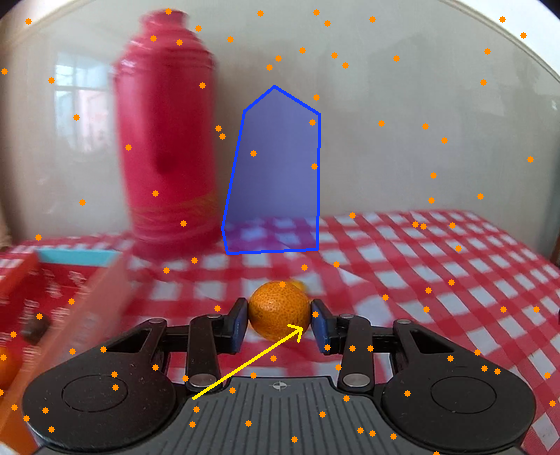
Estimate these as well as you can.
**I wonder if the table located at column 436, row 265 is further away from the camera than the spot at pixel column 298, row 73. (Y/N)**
N

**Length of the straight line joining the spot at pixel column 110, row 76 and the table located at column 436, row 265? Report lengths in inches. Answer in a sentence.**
That's roughly 25.8 in.

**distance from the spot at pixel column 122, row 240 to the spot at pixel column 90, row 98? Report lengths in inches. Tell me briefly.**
Roughly 11.8 in.

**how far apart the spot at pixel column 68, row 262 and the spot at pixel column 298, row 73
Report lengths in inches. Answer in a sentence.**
It comes to 18.7 in.

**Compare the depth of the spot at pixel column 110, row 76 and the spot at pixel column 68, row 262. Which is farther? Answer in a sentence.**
The spot at pixel column 110, row 76 sits farther back.

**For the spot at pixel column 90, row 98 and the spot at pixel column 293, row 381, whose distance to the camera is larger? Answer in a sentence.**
I'd go with the spot at pixel column 90, row 98.

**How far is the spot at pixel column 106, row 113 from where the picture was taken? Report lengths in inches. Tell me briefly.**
14.8 in or so.

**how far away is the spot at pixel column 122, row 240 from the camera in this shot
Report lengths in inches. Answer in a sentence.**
Its depth is about 16.0 in.

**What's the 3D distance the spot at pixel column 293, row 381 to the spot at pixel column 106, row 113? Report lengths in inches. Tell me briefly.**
21.4 in

